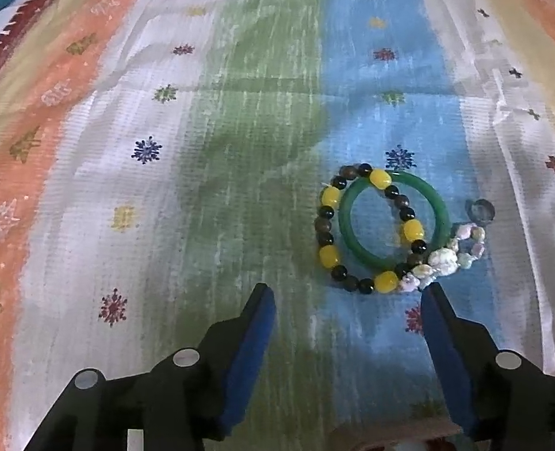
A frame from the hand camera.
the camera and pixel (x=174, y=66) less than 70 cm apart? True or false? True.
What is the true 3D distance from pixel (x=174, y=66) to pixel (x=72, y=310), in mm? A string stretched from pixel (x=174, y=66) to pixel (x=72, y=310) would measure 216 mm.
